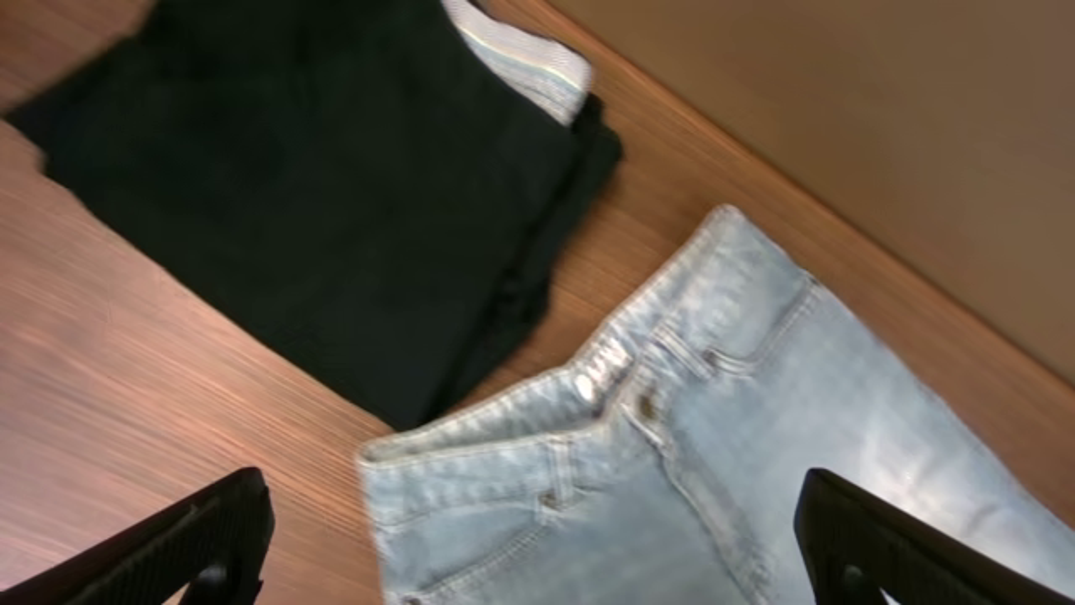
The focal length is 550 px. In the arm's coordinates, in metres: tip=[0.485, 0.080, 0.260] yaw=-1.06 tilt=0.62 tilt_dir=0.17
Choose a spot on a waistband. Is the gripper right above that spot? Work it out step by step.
Waistband: at (555, 437)
Spot straight below the gripper: (442, 407)
Gap right in the picture ≈ 0.062 m
Gap up in the picture ≈ -0.015 m
Picture right, in the arm's axes = (cos(yaw), sin(yaw)) = (cos(-1.06), sin(-1.06)) = (0.489, -0.872)
Picture up, in the arm's axes = (-sin(yaw), cos(yaw)) = (0.872, 0.489)
Move = gap right × picture right + gap up × picture up = 0.062 × (0.489, -0.872) + (-0.015) × (0.872, 0.489) = (0.017, -0.061) m
Goal = tip + move = (0.485, 0.080) + (0.017, -0.061) = (0.502, 0.019) m
Distance to move = √(0.017² + (-0.061)²) = 0.063 m
Lined up (within 0.02 m)? 0.063 ≥ 0.02, so no
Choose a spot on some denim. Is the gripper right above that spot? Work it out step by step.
Denim: at (598, 489)
Spot straight below the gripper: (442, 407)
Gap right in the picture ≈ 0.094 m
Gap up in the picture ≈ -0.049 m
Picture right, in the arm's axes = (cos(yaw), sin(yaw)) = (cos(-1.06), sin(-1.06)) = (0.489, -0.872)
Picture up, in the arm's axes = (-sin(yaw), cos(yaw)) = (0.872, 0.489)
Move = gap right × picture right + gap up × picture up = 0.094 × (0.489, -0.872) + (-0.049) × (0.872, 0.489) = (0.003, -0.106) m
Goal = tip + move = (0.485, 0.080) + (0.003, -0.106) = (0.488, -0.026) m
Distance to move = √(0.003² + (-0.106)²) = 0.106 m
Lined up (within 0.02 m)? 0.106 ≥ 0.02, so no
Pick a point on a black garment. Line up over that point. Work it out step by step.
Black garment: at (293, 140)
Spot straight below the gripper: (442, 407)
Gap right in the picture ≈ -0.094 m
Gap up in the picture ≈ 0.159 m
Picture right, in the arm's axes = (cos(yaw), sin(yaw)) = (cos(-1.06), sin(-1.06)) = (0.489, -0.872)
Picture up, in the arm's axes = (-sin(yaw), cos(yaw)) = (0.872, 0.489)
Move = gap right × picture right + gap up × picture up = -0.094 × (0.489, -0.872) + 0.159 × (0.872, 0.489) = (0.093, 0.160) m
Goal = tip + move = (0.485, 0.080) + (0.093, 0.160) = (0.578, 0.240) m
Distance to move = √(0.093² + 0.160²) = 0.185 m
Lined up already (within 0.02 m)? 0.185 ≥ 0.02, so no
